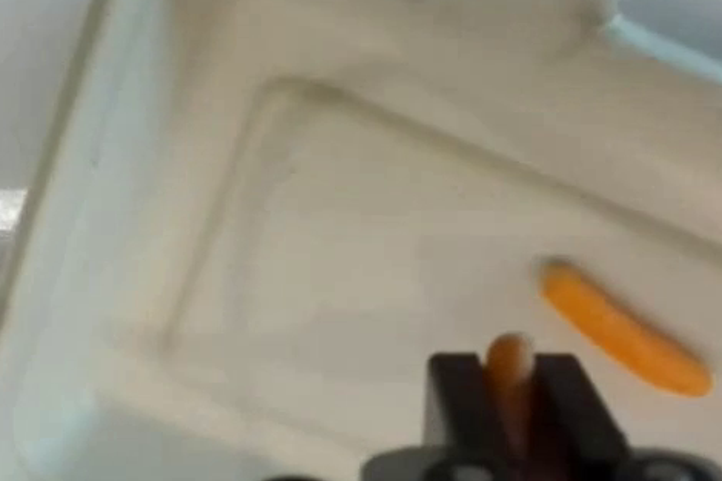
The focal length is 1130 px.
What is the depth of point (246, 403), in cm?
27.1
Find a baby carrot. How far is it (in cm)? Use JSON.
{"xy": [610, 326], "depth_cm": 25.3}
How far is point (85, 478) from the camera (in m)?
0.254
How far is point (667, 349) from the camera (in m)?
0.255
